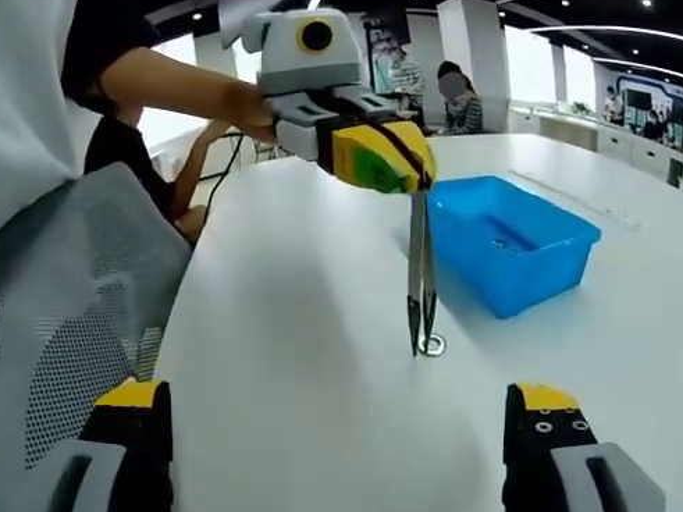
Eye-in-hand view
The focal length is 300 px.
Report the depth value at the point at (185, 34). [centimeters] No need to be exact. 302 centimeters.
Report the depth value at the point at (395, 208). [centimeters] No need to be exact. 39 centimeters.
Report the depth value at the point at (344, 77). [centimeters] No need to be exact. 19 centimeters.
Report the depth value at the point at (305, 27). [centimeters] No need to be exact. 16 centimeters.
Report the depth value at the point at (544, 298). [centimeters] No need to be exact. 19 centimeters.
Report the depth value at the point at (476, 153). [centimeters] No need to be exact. 65 centimeters.
